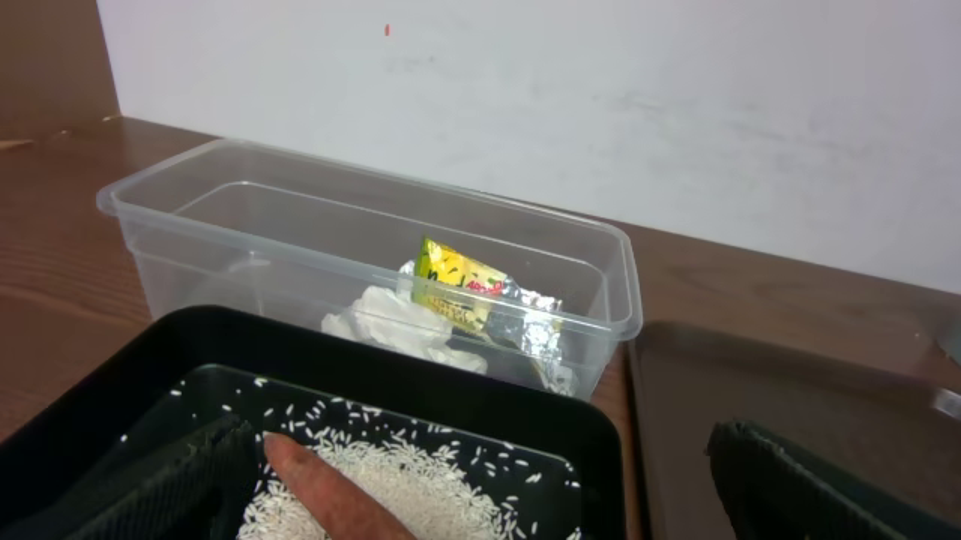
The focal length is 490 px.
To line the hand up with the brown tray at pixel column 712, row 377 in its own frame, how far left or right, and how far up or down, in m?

right 0.179 m, down 0.171 m

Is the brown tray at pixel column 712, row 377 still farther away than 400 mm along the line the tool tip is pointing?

nope

